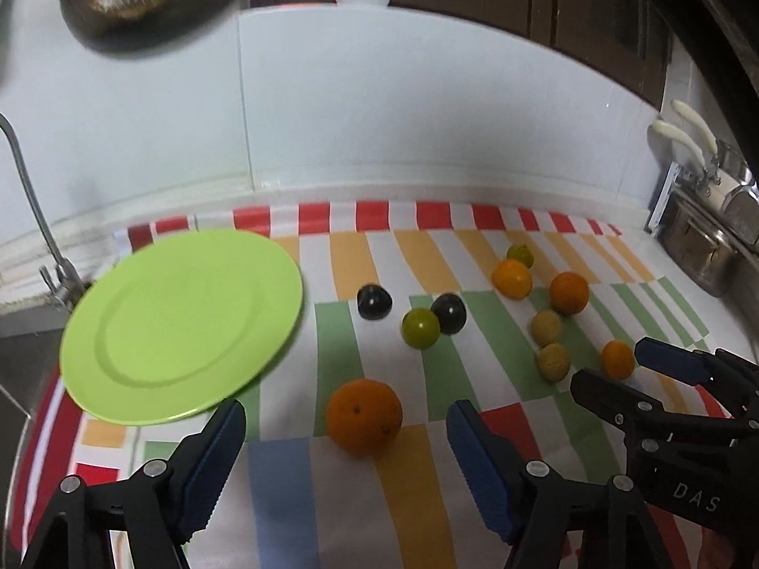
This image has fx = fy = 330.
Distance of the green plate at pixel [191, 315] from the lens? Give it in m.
0.246 m
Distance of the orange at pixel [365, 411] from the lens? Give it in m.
0.159 m
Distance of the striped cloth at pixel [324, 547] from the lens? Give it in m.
0.135 m
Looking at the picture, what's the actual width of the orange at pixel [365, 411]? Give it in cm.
4.1 cm
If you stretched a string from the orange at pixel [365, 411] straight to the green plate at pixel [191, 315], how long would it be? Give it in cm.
16.9 cm
